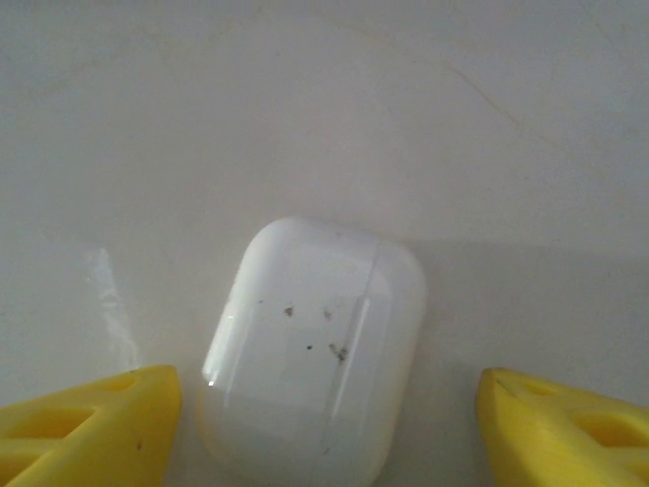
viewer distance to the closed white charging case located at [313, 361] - 84 millimetres
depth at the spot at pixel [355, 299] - 87 millimetres
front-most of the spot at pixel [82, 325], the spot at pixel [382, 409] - the spot at pixel [382, 409]
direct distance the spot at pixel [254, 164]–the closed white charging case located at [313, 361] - 60 millimetres
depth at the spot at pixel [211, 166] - 115 millimetres
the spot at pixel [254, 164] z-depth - 115 millimetres
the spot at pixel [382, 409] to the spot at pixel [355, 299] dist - 24 millimetres
